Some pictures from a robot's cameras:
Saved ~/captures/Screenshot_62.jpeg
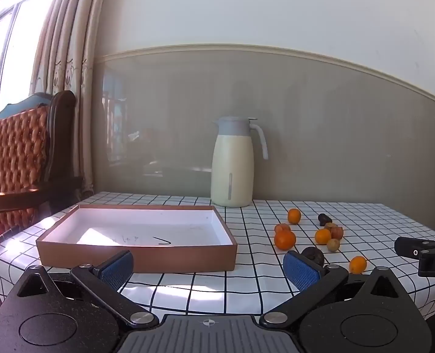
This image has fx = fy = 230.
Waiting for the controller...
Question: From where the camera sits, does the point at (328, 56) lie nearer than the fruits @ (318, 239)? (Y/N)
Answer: N

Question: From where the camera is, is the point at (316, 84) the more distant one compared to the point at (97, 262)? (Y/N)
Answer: Y

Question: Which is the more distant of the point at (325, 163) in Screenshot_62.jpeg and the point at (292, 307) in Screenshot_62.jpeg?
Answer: point at (325, 163) in Screenshot_62.jpeg

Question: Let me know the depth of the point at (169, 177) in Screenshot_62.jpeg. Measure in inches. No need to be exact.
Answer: 33

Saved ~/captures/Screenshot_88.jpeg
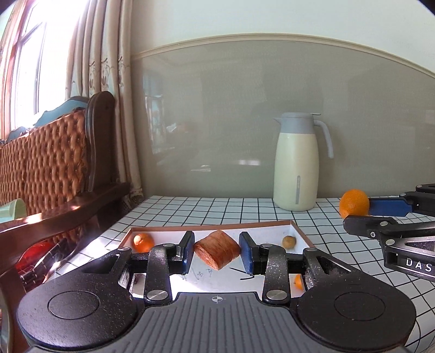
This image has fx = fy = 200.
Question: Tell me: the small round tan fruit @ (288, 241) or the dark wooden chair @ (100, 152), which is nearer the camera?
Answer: small round tan fruit

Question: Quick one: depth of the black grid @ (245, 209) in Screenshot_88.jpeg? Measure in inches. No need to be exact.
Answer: 23

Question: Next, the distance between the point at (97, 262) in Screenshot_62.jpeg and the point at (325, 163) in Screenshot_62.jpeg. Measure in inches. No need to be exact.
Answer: 31

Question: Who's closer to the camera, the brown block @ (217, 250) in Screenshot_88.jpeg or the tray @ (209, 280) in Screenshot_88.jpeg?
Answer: brown block

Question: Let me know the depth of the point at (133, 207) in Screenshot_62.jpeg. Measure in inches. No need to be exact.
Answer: 20

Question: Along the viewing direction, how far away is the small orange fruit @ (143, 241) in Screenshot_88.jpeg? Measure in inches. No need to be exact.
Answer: 14

